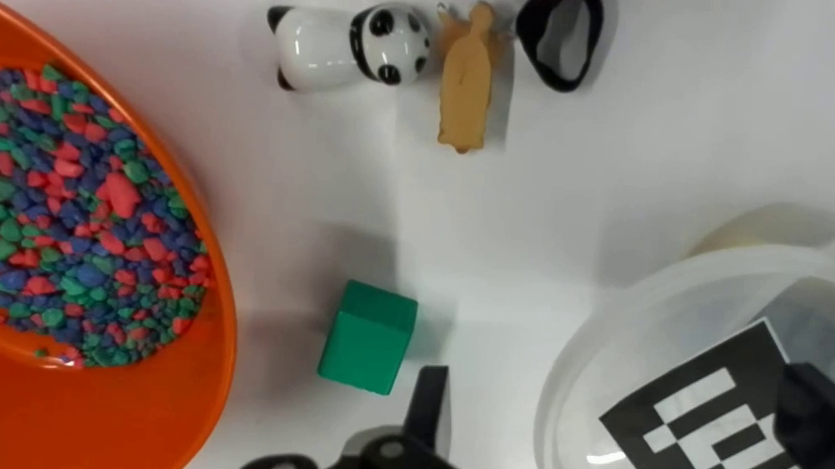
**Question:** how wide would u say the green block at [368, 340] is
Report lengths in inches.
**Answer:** 1.1 inches

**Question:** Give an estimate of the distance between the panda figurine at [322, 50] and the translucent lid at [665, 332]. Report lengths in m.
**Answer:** 0.142 meters

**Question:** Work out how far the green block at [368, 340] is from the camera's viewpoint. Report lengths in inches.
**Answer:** 8.9 inches

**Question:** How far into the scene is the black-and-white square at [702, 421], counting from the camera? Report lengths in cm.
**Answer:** 19.7 centimeters

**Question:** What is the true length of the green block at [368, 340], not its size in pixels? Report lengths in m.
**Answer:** 0.040 meters

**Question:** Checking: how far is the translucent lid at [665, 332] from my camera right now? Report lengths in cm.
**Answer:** 18.5 centimeters

